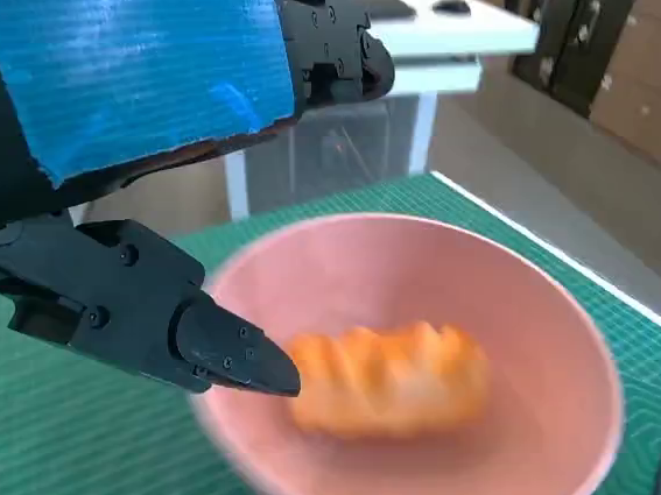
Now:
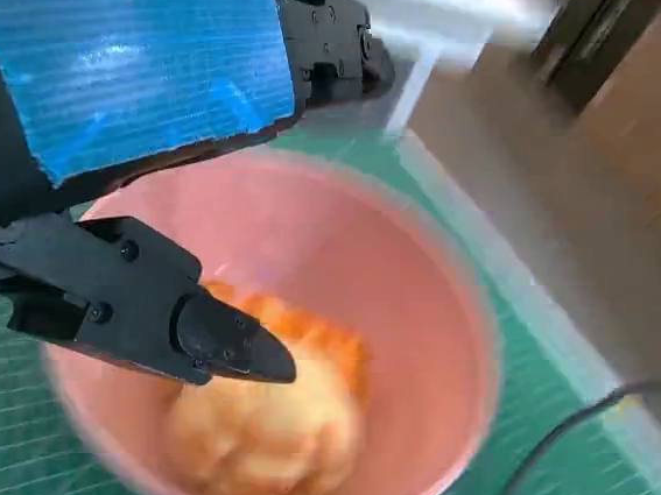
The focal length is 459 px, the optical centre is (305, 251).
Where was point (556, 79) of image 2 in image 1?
[557, 85]
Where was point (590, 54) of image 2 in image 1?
[582, 53]
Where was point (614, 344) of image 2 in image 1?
out of view
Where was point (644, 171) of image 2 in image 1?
out of view
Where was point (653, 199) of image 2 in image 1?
out of view
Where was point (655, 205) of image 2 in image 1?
out of view
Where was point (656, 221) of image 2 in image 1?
out of view
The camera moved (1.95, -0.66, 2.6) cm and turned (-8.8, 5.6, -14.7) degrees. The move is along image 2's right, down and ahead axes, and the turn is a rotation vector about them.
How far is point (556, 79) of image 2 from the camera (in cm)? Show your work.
In image 1: (557, 85)
Lens distortion: small
With the camera's turn undone = (557, 85) rotated by (8.8, -5.6, 14.7) degrees = (556, 79)
Shift in x = 556 − 556 = 0 px, too small to triangulate
Depth ≈ 264.9 cm
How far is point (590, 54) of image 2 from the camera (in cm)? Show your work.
In image 1: (582, 53)
Lens distortion: small
With the camera's turn undone = (582, 53) rotated by (8.8, -5.6, 14.7) degrees = (590, 53)
Shift in y = 53 − 54 = -1 px, too small to triangulate
Depth ≈ 245.1 cm
